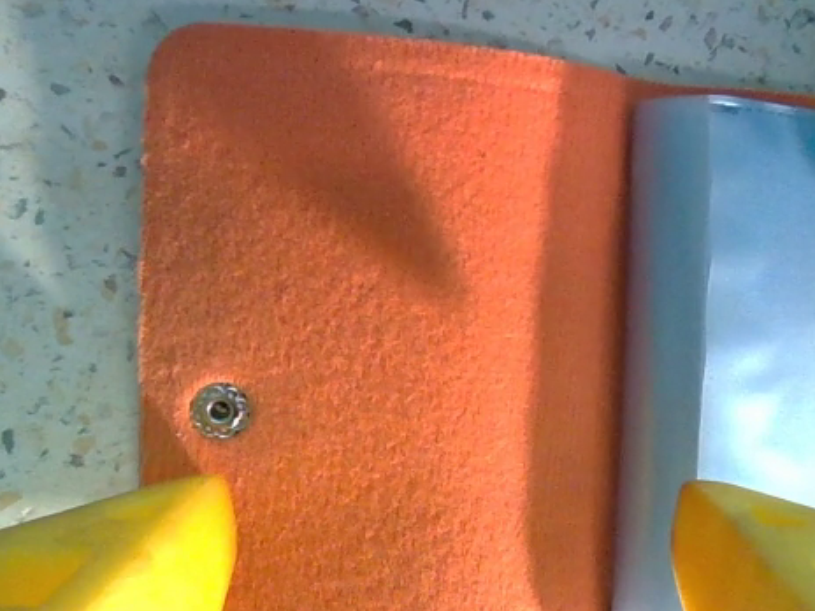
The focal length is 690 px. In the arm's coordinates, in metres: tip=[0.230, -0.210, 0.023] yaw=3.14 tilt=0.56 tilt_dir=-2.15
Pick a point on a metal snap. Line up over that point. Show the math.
Metal snap: at (218, 408)
Spot straight below the gripper: (425, 487)
Gap right in the image ≈ -0.030 m
Gap up in the image ≈ 0.014 m
Image right, in the arm's axes = (cos(yaw), sin(yaw)) = (cos(3.14), sin(3.14)) = (-1.000, 0.002)
Image up, in the arm's axes = (-sin(yaw), cos(yaw)) = (-0.002, -1.000)
Move = gap right × image right + gap up × image up = -0.030 × (-1.000, 0.002) + 0.014 × (-0.002, -1.000) = (0.030, -0.014) m
New position = tip + move = (0.230, -0.210) + (0.030, -0.014) = (0.260, -0.224) m
Distance to move = √(0.030² + (-0.014)²) = 0.033 m
Lined up to begin with (within 0.02 m)? 0.033 ≥ 0.02, so no
